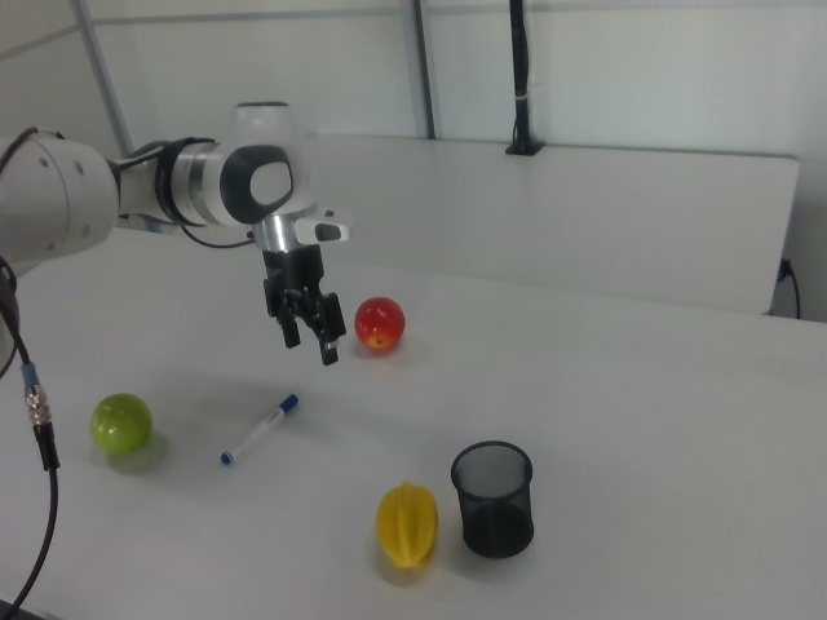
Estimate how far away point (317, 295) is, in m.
1.022
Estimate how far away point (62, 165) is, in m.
0.669
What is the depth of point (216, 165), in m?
0.867
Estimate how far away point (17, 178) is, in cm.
63.4
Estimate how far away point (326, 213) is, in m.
0.994
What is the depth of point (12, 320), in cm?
58.9
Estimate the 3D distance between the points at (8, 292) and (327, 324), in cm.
46.2
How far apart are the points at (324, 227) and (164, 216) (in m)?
0.192
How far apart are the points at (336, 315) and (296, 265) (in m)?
0.083
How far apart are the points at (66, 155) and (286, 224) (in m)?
0.330
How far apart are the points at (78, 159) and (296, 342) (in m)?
0.491
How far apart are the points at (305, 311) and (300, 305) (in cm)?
1.1
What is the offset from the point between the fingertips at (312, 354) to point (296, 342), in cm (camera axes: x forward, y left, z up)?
3.2, 2.6, 1.5
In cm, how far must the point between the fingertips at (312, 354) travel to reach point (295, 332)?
4.9
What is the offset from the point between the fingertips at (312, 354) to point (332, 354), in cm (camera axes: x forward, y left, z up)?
-4.8, -3.4, 0.3
